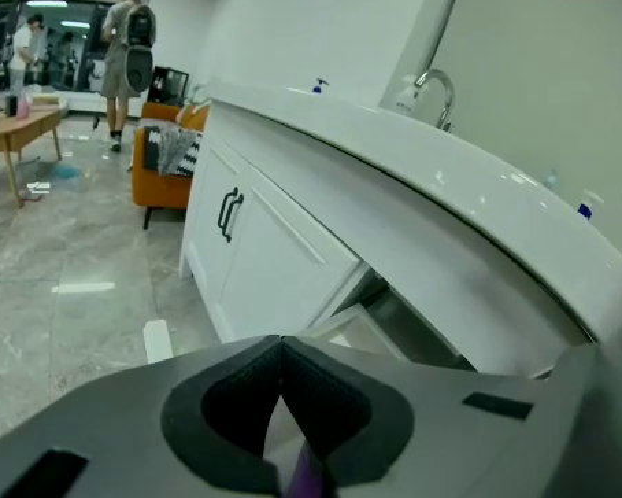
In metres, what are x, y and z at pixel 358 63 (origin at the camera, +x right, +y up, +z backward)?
(0.216, 0.731, -0.653)

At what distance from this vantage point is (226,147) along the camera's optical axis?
43.4 centimetres

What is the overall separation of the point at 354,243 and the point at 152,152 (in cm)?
96.1

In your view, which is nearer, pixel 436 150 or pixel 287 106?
pixel 436 150

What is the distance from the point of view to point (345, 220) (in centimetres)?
24.3

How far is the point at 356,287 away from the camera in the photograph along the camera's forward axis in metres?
0.27

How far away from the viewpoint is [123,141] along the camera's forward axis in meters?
1.62

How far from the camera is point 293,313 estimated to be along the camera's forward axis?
1.054 ft

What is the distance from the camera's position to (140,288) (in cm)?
66.6

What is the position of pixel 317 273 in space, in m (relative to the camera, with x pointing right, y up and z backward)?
(0.009, -0.033, -0.280)

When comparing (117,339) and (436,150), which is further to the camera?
(117,339)

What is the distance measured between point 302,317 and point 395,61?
86.7 cm

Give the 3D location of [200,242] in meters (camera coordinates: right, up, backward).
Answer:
(-0.349, 0.019, -0.598)

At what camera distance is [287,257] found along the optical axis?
12.61 inches

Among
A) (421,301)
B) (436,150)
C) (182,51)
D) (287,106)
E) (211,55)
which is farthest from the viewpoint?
(182,51)

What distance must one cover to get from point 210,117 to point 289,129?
1.305 feet

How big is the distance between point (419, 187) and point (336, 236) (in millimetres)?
125

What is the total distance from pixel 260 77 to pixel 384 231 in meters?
1.47

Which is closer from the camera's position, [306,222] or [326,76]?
[306,222]

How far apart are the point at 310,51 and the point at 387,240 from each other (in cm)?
114.8

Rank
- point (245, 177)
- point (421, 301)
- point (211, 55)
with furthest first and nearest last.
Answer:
1. point (211, 55)
2. point (245, 177)
3. point (421, 301)

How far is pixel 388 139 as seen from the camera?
161 mm

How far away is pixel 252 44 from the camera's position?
1.13m
